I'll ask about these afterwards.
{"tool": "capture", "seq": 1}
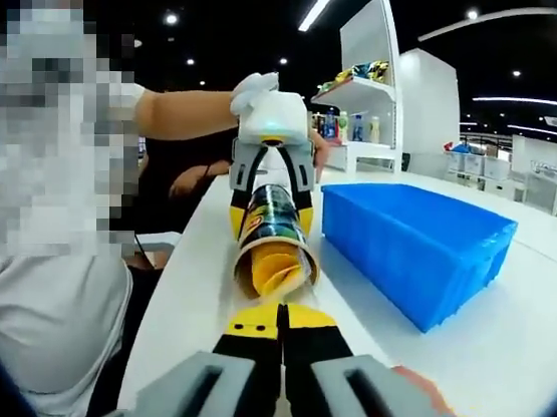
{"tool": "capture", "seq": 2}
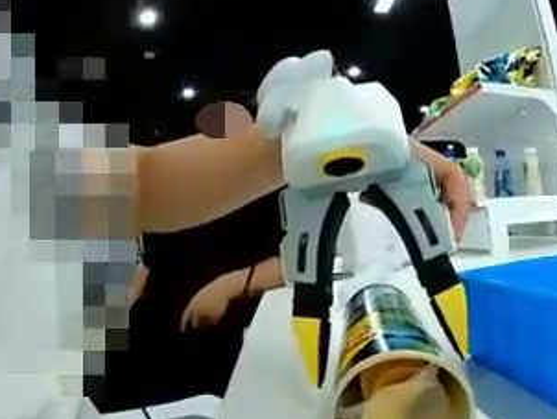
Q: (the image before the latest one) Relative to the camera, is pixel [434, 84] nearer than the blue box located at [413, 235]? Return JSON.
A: {"answer": false}
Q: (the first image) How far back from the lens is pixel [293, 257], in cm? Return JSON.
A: {"answer_cm": 14.1}
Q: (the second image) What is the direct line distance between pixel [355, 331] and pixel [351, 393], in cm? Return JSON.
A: {"answer_cm": 4.6}
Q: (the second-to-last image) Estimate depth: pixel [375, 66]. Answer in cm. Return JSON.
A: {"answer_cm": 96.6}
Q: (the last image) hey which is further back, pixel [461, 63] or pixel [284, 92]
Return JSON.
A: {"answer": "pixel [461, 63]"}
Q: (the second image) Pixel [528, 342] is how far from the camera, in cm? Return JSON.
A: {"answer_cm": 18.9}
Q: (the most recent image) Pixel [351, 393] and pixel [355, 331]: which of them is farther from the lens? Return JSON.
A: {"answer": "pixel [355, 331]"}
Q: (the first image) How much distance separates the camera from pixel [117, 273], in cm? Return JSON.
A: {"answer_cm": 21.6}
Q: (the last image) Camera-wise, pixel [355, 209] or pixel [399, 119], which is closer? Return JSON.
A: {"answer": "pixel [399, 119]"}
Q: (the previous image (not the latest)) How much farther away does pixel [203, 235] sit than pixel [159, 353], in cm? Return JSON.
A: {"answer_cm": 20.4}
